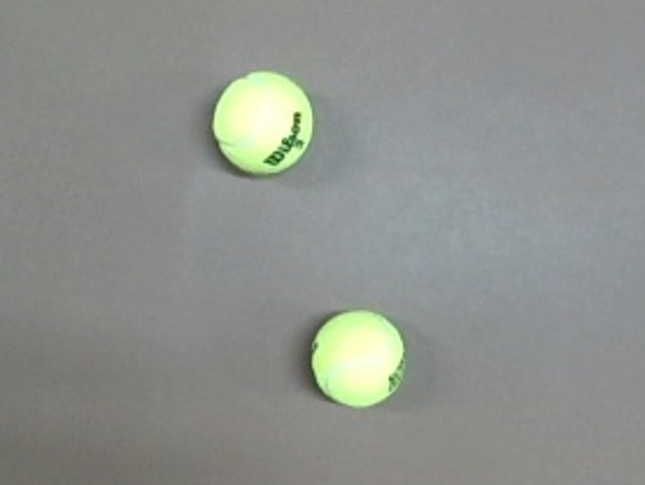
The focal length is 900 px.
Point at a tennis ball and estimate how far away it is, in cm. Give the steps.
Position in the image: (264, 115)
Edges: (261, 73), (261, 173)
Span in pixels = 173 - 73 = 100 px
Physical span: about 6.6 cm
Depth = focal length * physical span / span in pixels = 900 * 6.6 / 100 = 59.4 cm
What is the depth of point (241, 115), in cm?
59.7
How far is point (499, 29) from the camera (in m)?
0.679
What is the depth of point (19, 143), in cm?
63.0
